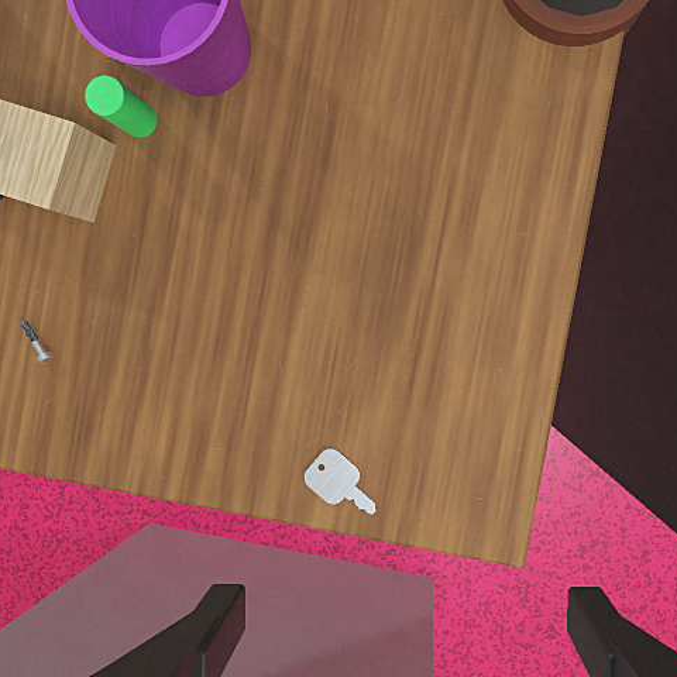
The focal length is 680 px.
Judging by the wrist camera, the tool tip reaches alignment with the bolt at (x=37, y=343) by moving up.
Depth aside, aligning with the cup at (x=169, y=34) needs a move of 0.136 m left and 0.225 m up.
The distance from the fingertips to the block at (x=41, y=160) is 0.315 m.
Distance from the claw tips to the cylinder at (x=120, y=106) is estimated at 0.309 m.
The TCP must translate sideways to align with the key at (x=337, y=480), by 0.040 m left.
